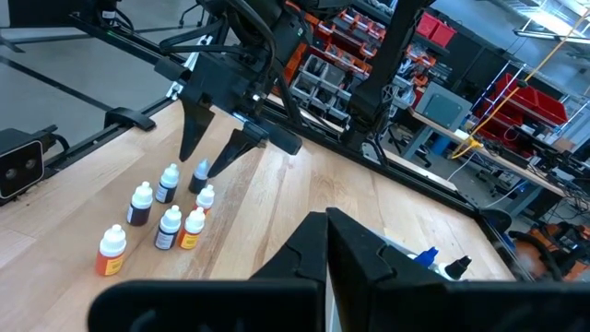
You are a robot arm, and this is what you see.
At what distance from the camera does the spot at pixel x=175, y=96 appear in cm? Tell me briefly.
55 centimetres, roughly.
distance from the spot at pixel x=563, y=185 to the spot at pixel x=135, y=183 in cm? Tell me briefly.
Around 351 centimetres, point to point.
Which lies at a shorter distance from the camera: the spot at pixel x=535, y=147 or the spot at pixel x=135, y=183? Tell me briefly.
The spot at pixel x=135, y=183, I think.
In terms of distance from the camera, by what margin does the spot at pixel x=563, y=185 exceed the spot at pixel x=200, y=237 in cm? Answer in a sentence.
The gap is 236 centimetres.
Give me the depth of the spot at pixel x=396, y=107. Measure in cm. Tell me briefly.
About 216 centimetres.
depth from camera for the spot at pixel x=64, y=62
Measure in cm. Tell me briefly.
Approximately 202 centimetres.
